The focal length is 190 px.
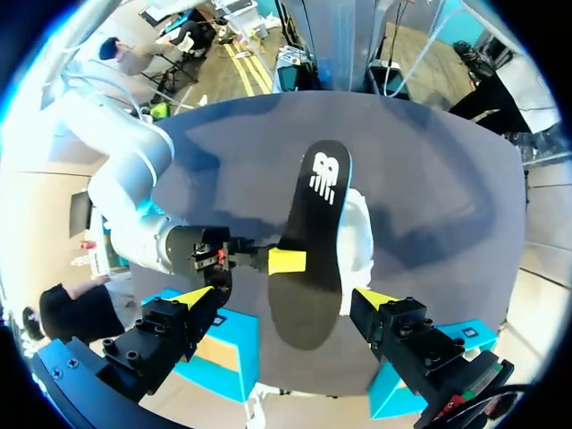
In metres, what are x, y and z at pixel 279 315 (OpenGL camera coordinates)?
(-0.006, -0.114, -0.201)

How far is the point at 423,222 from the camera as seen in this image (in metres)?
0.378

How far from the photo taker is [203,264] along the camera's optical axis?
8.51 inches

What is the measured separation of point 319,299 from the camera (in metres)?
0.184

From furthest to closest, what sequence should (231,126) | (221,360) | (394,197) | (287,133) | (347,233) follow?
(221,360)
(231,126)
(287,133)
(394,197)
(347,233)

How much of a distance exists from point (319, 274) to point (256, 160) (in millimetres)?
373

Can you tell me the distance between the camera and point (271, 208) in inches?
18.47

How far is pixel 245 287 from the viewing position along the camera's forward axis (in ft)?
1.627

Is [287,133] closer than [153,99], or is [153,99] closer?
[287,133]

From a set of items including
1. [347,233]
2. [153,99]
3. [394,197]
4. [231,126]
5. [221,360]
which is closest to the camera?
[347,233]

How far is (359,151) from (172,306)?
462 millimetres

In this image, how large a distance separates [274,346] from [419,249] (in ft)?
1.617

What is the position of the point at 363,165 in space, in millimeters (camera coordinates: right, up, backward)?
(188, 127, -411)

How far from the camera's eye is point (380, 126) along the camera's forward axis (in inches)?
15.50

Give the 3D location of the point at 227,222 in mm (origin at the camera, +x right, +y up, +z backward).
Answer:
(-155, -11, -500)

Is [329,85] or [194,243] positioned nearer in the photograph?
[194,243]

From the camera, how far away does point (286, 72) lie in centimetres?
85.9

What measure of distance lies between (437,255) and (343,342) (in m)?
0.351

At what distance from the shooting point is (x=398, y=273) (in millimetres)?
397

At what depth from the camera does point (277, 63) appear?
882 mm

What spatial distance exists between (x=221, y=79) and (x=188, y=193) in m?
1.494

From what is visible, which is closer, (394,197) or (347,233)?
(347,233)

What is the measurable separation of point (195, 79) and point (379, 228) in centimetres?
215.0
